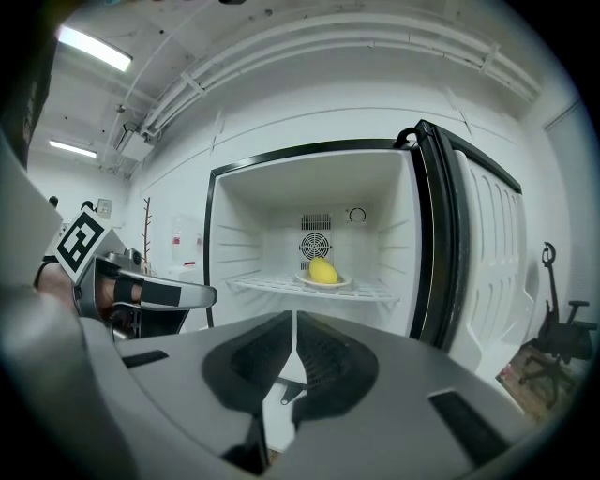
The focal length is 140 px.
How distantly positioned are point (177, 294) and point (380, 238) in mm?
395

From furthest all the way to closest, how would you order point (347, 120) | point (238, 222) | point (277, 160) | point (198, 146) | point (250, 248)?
1. point (198, 146)
2. point (347, 120)
3. point (250, 248)
4. point (238, 222)
5. point (277, 160)

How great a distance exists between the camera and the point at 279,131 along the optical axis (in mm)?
977

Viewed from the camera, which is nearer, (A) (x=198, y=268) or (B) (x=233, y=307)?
(B) (x=233, y=307)

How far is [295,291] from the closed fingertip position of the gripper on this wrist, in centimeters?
14.7

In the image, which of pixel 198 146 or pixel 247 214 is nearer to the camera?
pixel 247 214

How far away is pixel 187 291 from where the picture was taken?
0.371 ft

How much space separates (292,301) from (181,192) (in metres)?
1.736

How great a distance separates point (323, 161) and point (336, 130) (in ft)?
3.019

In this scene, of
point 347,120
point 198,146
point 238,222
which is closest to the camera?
point 238,222

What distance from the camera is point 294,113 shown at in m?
0.952

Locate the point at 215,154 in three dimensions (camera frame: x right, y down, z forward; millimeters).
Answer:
(-828, -880, 1195)

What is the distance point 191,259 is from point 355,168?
141.1 cm

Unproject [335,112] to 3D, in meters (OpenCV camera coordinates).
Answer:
(0.294, -0.985, 0.845)

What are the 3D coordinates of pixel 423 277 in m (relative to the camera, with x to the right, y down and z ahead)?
(0.178, 0.051, 0.157)

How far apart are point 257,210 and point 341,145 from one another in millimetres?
305

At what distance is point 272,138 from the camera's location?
99.4cm

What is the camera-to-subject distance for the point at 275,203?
0.435 metres

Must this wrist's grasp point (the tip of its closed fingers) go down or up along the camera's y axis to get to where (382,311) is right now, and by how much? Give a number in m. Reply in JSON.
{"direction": "down", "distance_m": 0.105}

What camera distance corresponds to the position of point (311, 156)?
0.213 meters

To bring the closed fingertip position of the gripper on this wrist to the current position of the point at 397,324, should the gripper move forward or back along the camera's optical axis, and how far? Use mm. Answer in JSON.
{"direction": "forward", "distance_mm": 81}

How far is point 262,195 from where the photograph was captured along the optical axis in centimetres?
37.0

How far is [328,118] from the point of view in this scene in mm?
858

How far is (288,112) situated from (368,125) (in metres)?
0.683

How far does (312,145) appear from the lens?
8.41 inches

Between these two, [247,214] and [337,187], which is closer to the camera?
[337,187]

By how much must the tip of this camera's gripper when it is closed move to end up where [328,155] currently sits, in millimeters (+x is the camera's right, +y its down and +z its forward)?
(58, -191, 99)
